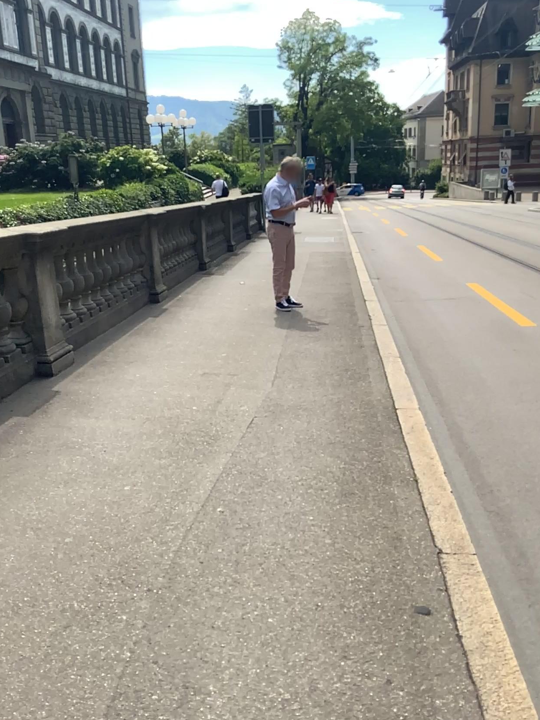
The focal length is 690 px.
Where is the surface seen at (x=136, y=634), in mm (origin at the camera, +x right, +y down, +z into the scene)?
(-424, 874, 2207)

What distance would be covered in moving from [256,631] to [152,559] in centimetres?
60

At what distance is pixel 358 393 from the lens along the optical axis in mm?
4769

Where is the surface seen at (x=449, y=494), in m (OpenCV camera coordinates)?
(0.86, 0.65, 3.34)

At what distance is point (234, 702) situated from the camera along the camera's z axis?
1.92m

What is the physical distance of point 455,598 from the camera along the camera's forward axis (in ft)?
7.95

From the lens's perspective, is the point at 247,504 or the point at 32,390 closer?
the point at 247,504

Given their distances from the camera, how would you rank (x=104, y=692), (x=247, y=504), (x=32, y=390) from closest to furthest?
(x=104, y=692)
(x=247, y=504)
(x=32, y=390)

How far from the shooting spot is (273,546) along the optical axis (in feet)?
9.02

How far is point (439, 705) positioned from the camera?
1927 mm

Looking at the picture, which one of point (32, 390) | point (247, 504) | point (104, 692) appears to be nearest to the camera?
point (104, 692)

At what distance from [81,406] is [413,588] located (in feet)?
8.36

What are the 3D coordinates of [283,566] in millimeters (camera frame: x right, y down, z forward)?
(49, 775, 2610)

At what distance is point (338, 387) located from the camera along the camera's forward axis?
4.89 m

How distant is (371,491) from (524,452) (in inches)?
44.0

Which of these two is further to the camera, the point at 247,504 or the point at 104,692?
the point at 247,504

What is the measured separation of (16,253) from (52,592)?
3021 millimetres

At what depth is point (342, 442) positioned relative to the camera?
3.85 m

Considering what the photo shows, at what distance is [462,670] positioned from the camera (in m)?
2.08

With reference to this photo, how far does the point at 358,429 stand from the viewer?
4067 mm

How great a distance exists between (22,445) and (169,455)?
2.63ft

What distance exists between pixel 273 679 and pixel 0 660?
824 millimetres
